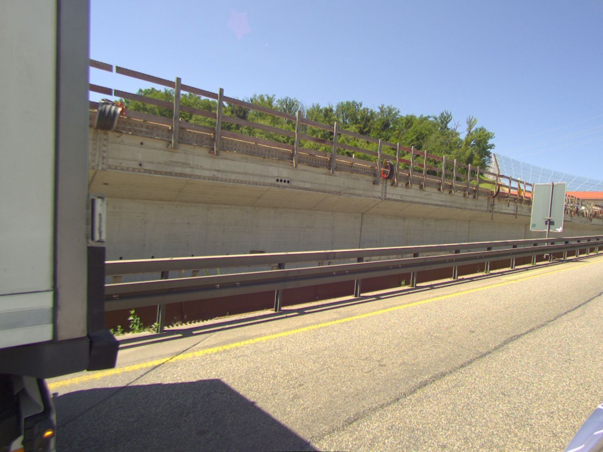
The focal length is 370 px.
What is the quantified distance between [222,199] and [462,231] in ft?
50.9

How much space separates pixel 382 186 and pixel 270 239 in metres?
5.11

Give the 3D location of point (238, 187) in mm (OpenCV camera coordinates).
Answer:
(-1773, -1065, 10655)

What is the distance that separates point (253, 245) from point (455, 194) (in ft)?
37.1

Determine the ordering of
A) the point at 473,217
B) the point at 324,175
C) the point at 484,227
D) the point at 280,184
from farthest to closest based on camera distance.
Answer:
the point at 484,227, the point at 473,217, the point at 324,175, the point at 280,184

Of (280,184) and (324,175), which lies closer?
(280,184)

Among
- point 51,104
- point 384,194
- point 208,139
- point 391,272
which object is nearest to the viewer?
point 51,104

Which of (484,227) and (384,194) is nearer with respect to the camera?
(384,194)

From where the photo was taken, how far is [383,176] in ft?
47.7

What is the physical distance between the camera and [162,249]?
33.4 ft

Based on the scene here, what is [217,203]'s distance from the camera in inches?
441

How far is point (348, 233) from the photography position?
14.9 meters

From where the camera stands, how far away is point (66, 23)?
49.2 inches

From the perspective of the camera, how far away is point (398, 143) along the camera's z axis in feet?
48.9

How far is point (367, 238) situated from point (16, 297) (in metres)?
11.7

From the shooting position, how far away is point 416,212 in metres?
17.4

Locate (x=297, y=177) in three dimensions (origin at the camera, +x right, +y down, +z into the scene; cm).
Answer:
(-14, -145, 1175)

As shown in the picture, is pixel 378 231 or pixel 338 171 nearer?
pixel 338 171

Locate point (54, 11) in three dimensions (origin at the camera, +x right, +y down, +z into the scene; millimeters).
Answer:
(-752, -627, 1147)

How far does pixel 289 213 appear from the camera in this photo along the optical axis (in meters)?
13.0

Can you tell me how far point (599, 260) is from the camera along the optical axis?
49.8 ft

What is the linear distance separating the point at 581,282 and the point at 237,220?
951cm

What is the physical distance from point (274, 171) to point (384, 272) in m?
4.99
